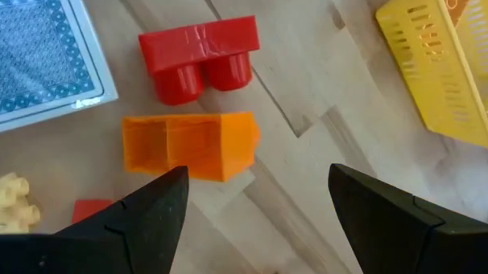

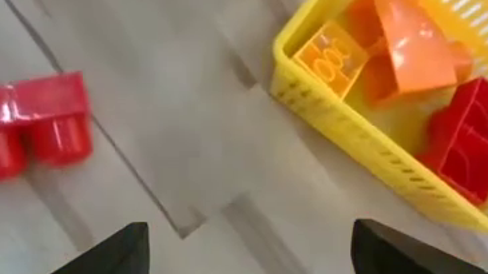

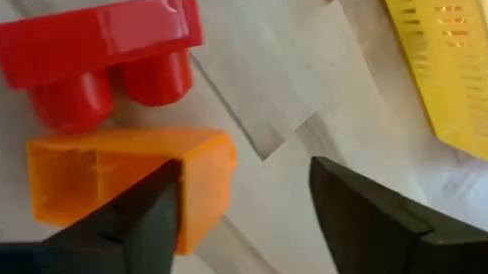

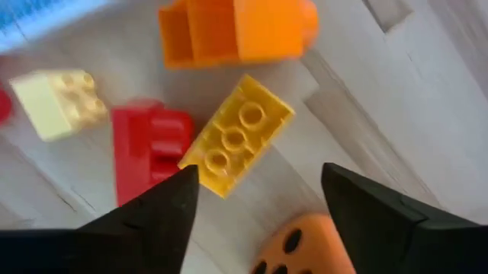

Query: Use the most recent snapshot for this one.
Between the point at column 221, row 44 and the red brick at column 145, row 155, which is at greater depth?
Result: the red brick at column 145, row 155
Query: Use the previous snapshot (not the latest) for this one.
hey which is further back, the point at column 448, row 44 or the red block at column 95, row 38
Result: the point at column 448, row 44
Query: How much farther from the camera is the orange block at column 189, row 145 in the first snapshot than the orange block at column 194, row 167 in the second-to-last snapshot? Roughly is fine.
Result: 3 cm
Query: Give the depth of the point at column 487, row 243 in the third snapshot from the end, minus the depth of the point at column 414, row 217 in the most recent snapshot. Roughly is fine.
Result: 21 cm
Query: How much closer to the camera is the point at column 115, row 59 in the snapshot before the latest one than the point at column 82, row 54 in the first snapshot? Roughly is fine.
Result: 3 cm
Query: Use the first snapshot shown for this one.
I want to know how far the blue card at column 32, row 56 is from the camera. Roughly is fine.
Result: about 12 cm
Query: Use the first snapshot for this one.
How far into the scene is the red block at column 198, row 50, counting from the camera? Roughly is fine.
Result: about 14 cm
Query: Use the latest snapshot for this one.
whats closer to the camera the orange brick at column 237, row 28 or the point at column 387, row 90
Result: the orange brick at column 237, row 28
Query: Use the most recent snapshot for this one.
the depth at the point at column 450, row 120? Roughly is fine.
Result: about 15 cm
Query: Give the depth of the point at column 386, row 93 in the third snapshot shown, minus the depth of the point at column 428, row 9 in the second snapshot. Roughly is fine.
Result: -5 cm
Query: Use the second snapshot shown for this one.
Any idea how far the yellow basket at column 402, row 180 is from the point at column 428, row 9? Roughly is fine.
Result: about 10 cm
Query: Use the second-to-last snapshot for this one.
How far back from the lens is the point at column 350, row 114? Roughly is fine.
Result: about 20 cm
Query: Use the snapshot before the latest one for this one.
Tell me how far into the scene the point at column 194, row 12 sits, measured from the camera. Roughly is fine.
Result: about 11 cm
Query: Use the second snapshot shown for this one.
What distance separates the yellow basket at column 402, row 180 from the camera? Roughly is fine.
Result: about 23 cm
